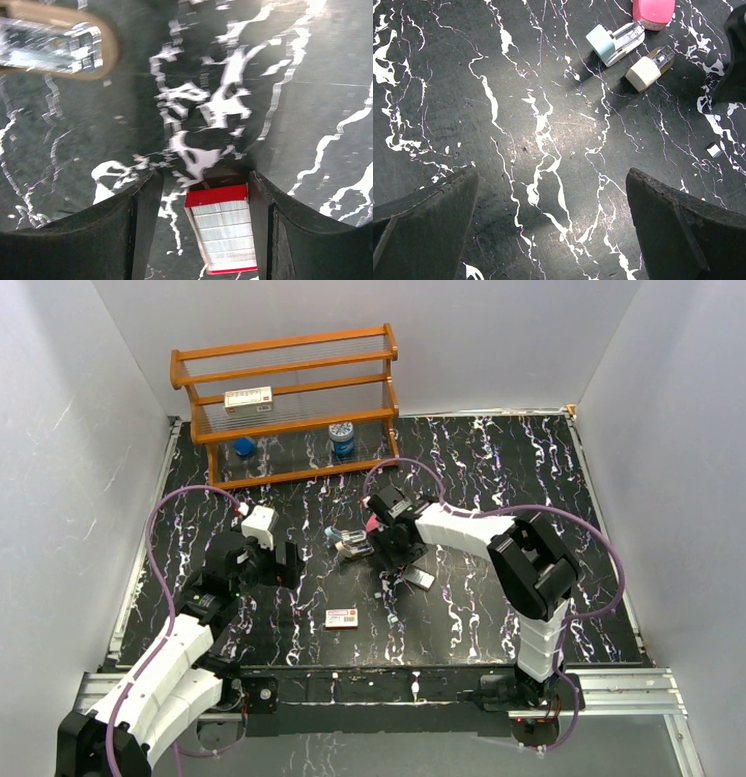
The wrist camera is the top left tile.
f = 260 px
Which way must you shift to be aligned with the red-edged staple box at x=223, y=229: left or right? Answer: right
